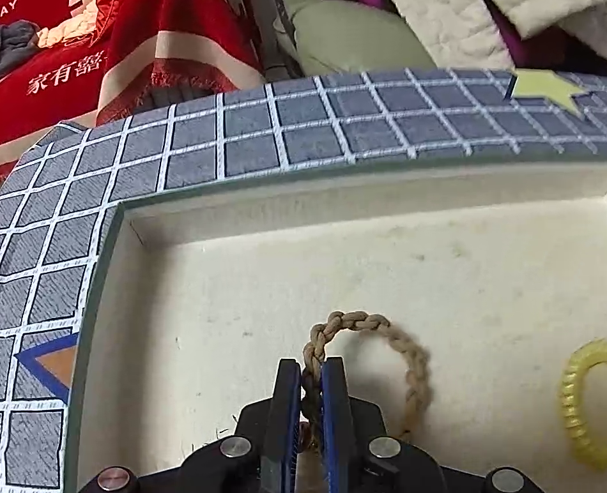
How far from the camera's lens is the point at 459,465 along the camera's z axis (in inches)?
4.60

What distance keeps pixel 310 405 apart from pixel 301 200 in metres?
0.10

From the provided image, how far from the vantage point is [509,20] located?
0.46 meters

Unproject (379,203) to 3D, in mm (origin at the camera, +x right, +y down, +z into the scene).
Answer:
(38, -22, 192)

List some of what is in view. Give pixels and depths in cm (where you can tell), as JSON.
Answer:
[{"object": "grey checked cloth", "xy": [53, 227], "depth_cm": 22.2}, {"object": "tan braided band", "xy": [391, 336]}, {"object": "cream-lined tray", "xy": [436, 241], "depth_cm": 18.6}, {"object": "yellow coil tie", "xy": [604, 403]}]

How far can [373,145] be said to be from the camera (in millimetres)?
246

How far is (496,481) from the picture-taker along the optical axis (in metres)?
0.06

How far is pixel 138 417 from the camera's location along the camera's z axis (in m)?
0.14

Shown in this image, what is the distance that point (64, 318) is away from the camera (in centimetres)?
17.3

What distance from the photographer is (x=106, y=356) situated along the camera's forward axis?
0.14 m

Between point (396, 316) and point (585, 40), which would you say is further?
point (585, 40)

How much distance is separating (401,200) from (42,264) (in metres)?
0.21

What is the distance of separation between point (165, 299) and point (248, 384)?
60 mm

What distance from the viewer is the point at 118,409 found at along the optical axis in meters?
0.13

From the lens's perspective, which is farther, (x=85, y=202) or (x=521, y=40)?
(x=521, y=40)

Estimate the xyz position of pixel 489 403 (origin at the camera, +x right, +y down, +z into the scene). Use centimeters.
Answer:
(7.2, 6.0, 13.1)

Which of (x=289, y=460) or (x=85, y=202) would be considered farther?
(x=85, y=202)

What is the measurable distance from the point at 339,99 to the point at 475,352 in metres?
0.21
